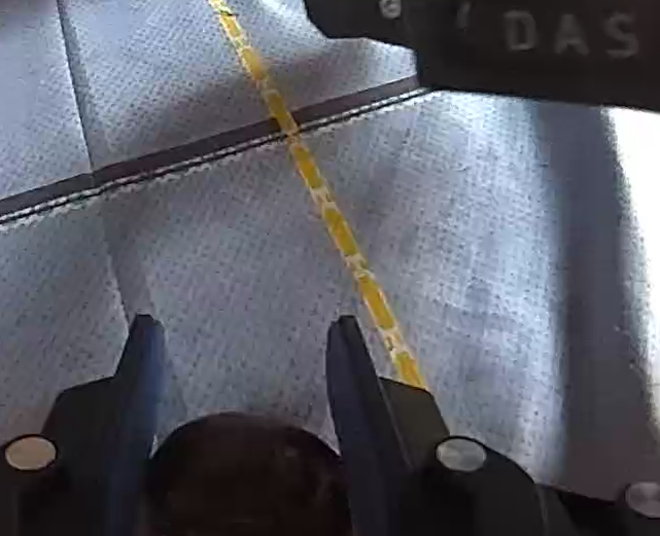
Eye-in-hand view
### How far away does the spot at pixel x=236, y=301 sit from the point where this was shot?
14.2 centimeters.

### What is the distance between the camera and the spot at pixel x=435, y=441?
8.9 centimeters.

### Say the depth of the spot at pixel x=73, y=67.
17.3 centimeters.

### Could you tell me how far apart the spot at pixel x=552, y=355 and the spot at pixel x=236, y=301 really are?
7.5 centimeters.

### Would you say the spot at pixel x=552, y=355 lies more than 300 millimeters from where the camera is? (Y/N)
N.

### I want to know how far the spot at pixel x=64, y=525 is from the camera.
7.0 centimeters.

